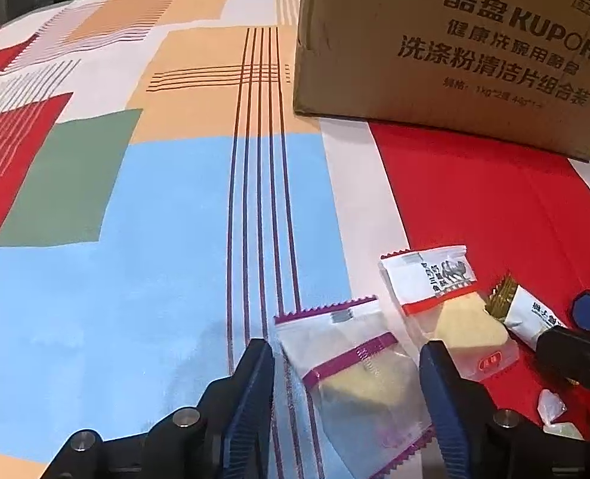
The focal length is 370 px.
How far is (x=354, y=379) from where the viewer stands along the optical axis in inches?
4.67

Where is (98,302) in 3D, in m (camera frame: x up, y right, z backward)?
(-0.025, -0.083, -0.137)

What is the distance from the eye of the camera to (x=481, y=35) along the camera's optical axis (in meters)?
0.153

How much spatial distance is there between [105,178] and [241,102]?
9.6 cm

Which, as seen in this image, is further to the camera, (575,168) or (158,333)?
(575,168)

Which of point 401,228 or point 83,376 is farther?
point 401,228

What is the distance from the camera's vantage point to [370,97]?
197 mm

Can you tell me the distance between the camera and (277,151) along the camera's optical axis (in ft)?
0.634

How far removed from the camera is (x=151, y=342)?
129 millimetres

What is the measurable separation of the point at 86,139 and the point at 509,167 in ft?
0.877

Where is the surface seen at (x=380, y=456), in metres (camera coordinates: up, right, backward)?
(-0.073, 0.027, -0.106)

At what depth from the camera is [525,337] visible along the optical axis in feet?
0.408

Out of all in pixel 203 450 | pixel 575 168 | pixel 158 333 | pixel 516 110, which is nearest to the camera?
pixel 203 450

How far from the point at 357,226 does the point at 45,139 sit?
212 mm

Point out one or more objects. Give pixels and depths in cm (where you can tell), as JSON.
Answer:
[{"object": "red-and-white packet", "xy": [440, 303], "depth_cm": 13.4}, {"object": "patchwork tablecloth", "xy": [111, 237], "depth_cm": 15.6}, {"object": "cardboard box", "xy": [475, 11], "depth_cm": 14.3}, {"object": "clear purple-edged snack packet", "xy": [356, 380]}, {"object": "small gold-ended candy", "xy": [520, 318], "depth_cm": 12.6}]

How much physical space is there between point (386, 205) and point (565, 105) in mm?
147

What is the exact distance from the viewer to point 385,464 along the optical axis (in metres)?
0.104

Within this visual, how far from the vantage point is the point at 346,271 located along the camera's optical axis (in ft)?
0.495
